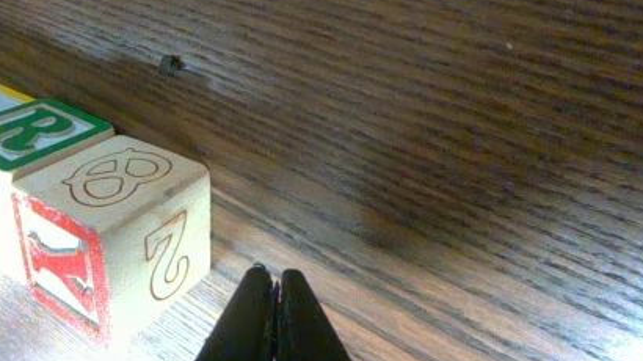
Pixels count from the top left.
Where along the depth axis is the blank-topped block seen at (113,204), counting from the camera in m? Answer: 0.099
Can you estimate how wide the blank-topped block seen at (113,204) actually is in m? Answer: 0.042
